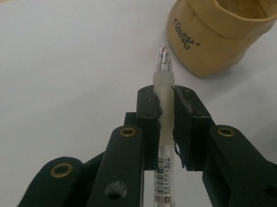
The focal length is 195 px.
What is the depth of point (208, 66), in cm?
17.6
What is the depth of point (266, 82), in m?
0.212
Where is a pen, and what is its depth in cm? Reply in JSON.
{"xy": [163, 81], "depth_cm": 10.3}
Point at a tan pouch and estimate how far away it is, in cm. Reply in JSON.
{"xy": [223, 32], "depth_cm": 14.5}
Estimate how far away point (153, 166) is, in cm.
8.3
